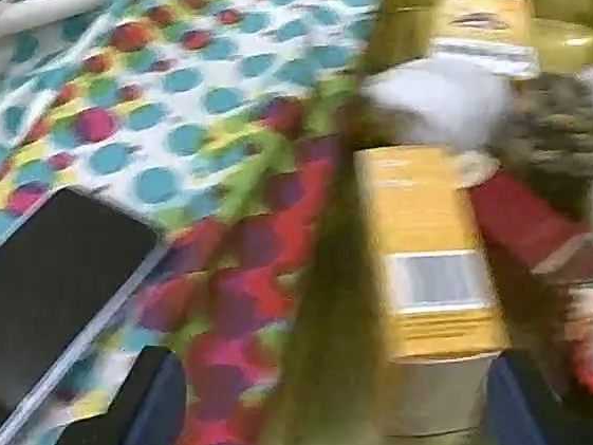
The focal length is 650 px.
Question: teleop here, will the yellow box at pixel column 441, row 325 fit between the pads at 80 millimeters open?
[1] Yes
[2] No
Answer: 1

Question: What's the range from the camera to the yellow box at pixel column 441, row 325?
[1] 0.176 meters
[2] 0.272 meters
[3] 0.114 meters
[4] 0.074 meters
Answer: 1

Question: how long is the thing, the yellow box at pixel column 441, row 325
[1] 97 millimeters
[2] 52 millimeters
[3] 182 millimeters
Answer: 1

